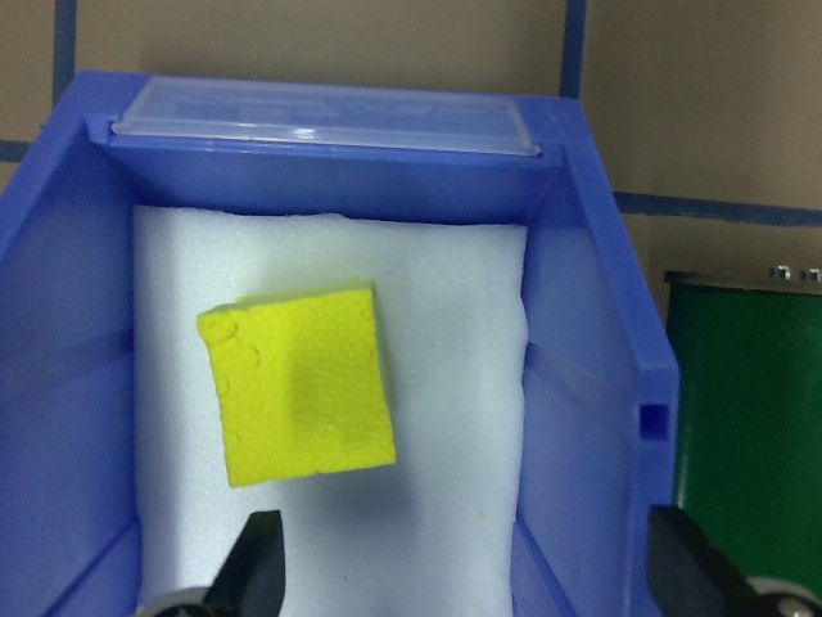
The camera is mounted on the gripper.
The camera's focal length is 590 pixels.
distance camera the yellow foam block at (296, 356)

About 200 mm from the camera.

Teleop here, how wide is the yellow foam block at (296, 356) so I can set the jaws?

About 55 mm.

